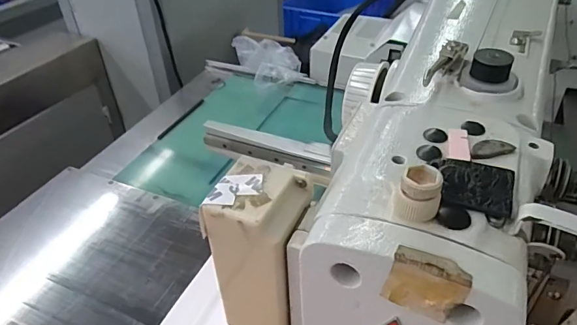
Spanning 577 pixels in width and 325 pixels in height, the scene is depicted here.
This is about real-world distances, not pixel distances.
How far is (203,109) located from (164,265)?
34.5 centimetres

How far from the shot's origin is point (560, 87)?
24.73 inches

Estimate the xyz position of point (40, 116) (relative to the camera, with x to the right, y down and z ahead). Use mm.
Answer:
(-558, -103, 976)

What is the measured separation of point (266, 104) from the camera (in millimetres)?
755

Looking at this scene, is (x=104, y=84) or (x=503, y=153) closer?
(x=503, y=153)

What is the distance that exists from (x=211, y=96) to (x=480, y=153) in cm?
63.2

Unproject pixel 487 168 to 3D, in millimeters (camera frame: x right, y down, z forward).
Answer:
(97, 3, 212)

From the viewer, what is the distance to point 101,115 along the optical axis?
3.655 ft

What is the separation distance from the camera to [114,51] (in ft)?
3.436

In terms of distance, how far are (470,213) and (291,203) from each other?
85mm

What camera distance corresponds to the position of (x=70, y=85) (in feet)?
3.373

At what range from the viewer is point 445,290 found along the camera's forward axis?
0.565 feet

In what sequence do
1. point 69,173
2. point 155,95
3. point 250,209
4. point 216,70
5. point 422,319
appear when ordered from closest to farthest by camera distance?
point 422,319 → point 250,209 → point 69,173 → point 216,70 → point 155,95

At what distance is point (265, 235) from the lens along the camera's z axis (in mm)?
208

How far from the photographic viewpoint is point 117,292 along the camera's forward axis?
1.531 ft

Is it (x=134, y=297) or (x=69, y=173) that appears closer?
(x=134, y=297)

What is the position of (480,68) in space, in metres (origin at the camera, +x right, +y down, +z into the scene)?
(0.121, -0.059, 0.273)

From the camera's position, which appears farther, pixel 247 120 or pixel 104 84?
pixel 104 84

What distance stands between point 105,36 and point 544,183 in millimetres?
1045

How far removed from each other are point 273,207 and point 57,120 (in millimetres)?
969

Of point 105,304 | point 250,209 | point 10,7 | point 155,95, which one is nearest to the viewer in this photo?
point 250,209

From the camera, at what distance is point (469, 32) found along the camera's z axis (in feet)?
1.992

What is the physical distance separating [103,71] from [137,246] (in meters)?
0.721
